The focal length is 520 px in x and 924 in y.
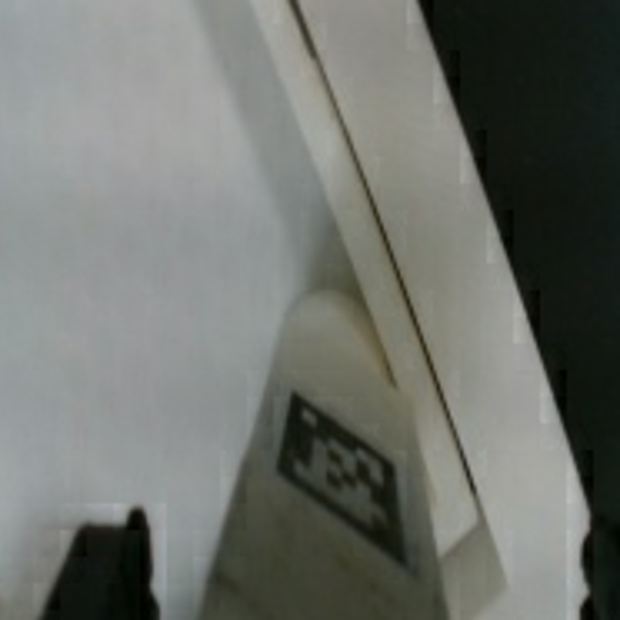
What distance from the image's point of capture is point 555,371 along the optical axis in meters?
0.143

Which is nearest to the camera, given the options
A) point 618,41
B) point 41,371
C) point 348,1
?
point 348,1

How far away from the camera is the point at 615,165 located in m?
0.135

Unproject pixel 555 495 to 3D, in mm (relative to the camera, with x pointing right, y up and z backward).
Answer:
(56, -24, -119)

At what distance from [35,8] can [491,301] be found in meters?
0.122

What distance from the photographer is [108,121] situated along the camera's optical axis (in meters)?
0.142

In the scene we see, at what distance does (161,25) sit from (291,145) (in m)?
0.038

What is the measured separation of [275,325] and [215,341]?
0.017 m

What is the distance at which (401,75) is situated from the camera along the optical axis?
0.108 meters

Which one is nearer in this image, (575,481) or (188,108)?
(575,481)

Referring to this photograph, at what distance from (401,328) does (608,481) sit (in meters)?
0.074

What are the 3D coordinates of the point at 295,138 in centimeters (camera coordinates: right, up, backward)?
(-0.4, 2.5, -13.8)

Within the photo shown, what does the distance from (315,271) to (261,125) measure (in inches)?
1.03

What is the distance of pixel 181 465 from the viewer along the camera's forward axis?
0.153 metres

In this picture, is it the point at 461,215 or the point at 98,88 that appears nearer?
the point at 461,215

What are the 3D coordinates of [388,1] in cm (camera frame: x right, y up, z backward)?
(1.6, 3.6, -10.6)

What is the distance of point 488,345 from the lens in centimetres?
11.5

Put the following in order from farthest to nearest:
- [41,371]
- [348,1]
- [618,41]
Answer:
[41,371] > [618,41] > [348,1]

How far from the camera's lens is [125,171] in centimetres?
14.3

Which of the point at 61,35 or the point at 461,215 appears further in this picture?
the point at 61,35

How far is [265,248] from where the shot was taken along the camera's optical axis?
0.469ft

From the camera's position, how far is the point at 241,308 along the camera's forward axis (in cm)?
14.6

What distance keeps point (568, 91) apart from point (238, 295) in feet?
0.302
